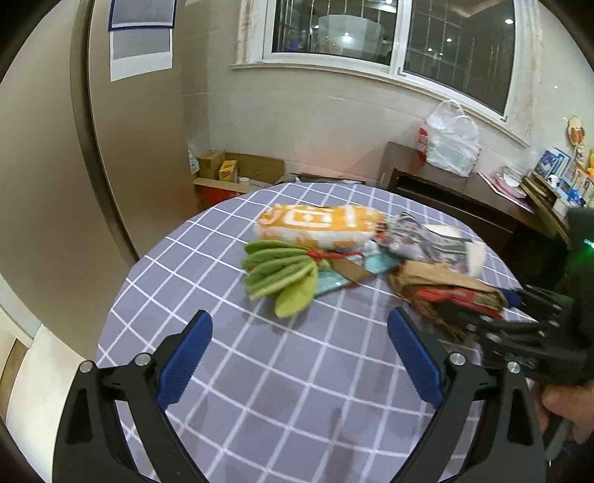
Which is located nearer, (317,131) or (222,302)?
(222,302)

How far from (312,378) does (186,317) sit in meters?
0.122

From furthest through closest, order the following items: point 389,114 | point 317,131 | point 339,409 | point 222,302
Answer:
point 317,131 > point 389,114 > point 222,302 > point 339,409

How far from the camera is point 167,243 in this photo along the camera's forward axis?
247mm

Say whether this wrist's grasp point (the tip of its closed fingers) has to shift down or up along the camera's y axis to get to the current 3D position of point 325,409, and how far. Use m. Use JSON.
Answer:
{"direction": "down", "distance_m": 0.084}

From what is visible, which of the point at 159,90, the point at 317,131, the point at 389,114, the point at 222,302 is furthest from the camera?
the point at 317,131

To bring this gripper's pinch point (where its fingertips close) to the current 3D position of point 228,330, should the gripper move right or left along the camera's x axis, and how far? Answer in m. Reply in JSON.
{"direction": "left", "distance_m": 0.060}

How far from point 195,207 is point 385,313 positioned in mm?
1091

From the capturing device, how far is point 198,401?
13.1 centimetres

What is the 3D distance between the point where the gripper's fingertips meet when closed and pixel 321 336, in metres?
0.070

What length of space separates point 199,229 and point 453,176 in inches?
35.88

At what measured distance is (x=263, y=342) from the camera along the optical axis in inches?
6.93

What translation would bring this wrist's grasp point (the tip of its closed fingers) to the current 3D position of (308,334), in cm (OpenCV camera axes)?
(0.8, 3.8, 5.5)

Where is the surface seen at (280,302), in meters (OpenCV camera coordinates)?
(-0.015, 0.045, 0.188)

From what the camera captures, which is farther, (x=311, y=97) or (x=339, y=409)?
(x=311, y=97)

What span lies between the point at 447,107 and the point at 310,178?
76.6 centimetres

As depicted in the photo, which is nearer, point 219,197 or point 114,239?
point 114,239

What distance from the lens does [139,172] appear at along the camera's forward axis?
641 mm

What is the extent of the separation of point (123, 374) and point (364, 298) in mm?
208

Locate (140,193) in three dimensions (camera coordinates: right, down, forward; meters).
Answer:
(-0.584, -0.201, 0.679)

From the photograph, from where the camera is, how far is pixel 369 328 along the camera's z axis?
0.192 m

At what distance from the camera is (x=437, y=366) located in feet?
0.207

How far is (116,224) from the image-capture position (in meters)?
0.603

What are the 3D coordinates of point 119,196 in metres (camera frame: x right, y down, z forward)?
(-0.602, -0.174, 0.580)

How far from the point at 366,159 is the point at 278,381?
1116mm

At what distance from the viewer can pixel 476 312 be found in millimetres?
143

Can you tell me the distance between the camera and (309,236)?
0.696 feet
